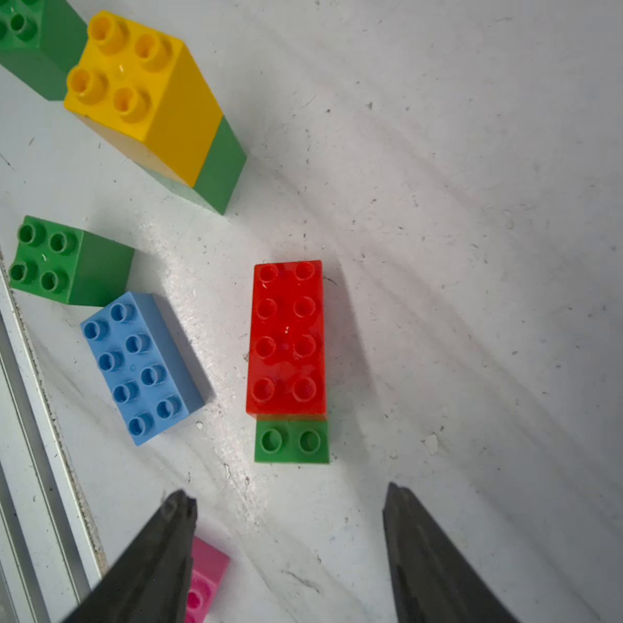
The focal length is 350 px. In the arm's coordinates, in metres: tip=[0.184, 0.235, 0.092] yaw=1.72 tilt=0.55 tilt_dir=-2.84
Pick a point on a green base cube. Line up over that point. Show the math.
Green base cube: at (296, 439)
Spot straight below the gripper: (301, 453)
Error right in the picture ≈ -0.002 m
Error up in the picture ≈ 0.005 m
Picture right, in the arm's axes = (cos(yaw), sin(yaw)) = (cos(1.72), sin(1.72)) = (-0.149, 0.989)
Picture up, in the arm's axes = (-sin(yaw), cos(yaw)) = (-0.989, -0.149)
Move = error right * picture right + error up * picture up = -0.002 * (-0.149, 0.989) + 0.005 * (-0.989, -0.149) = (-0.005, -0.003) m
Goal = tip + move = (0.184, 0.235) + (-0.005, -0.003) = (0.179, 0.232) m
Distance to move = sqrt((-0.005)^2 + (-0.003)^2) = 0.006 m
Lined up before moving (within 0.02 m)? 0.006 < 0.02, so yes
